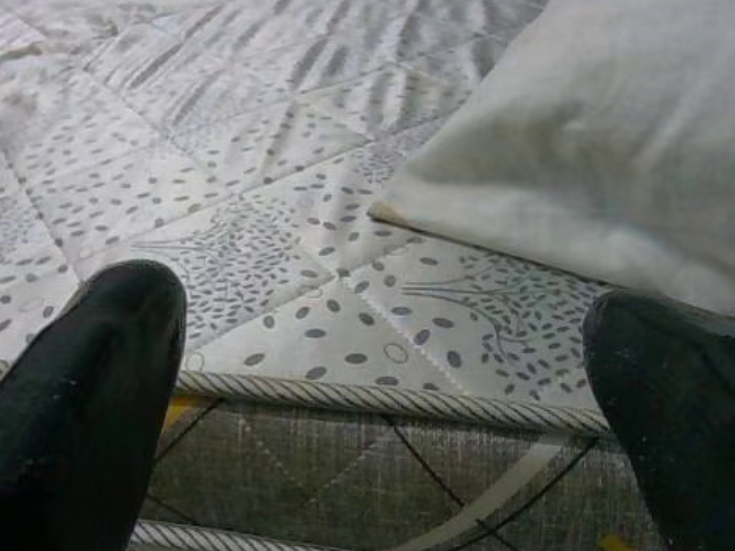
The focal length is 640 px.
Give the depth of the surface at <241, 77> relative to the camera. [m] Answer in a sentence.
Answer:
Looking through the camera, the surface at <241, 77> is about 0.517 m away.
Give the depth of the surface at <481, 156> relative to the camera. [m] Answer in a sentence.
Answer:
Looking through the camera, the surface at <481, 156> is about 0.303 m away.
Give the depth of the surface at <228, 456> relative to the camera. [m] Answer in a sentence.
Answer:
Looking through the camera, the surface at <228, 456> is about 0.258 m away.
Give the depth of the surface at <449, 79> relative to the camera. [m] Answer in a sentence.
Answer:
Looking through the camera, the surface at <449, 79> is about 0.485 m away.
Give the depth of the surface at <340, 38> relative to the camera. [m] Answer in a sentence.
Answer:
Looking through the camera, the surface at <340, 38> is about 0.576 m away.
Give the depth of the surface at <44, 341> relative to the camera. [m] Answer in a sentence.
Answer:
Looking through the camera, the surface at <44, 341> is about 0.072 m away.
